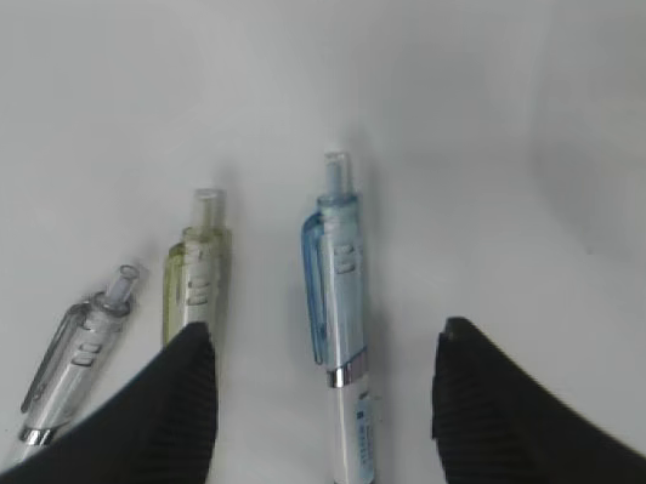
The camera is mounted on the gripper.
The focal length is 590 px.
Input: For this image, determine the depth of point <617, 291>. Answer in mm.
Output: About 159 millimeters.
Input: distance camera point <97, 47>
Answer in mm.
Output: About 155 millimeters.
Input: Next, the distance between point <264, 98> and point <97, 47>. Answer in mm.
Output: About 46 millimeters.
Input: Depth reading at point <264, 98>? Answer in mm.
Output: About 154 millimeters.
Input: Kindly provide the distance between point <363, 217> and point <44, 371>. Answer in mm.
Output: About 103 millimeters.
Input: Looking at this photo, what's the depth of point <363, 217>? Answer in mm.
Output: About 161 millimeters.
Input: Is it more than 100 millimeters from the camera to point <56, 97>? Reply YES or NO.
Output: YES.
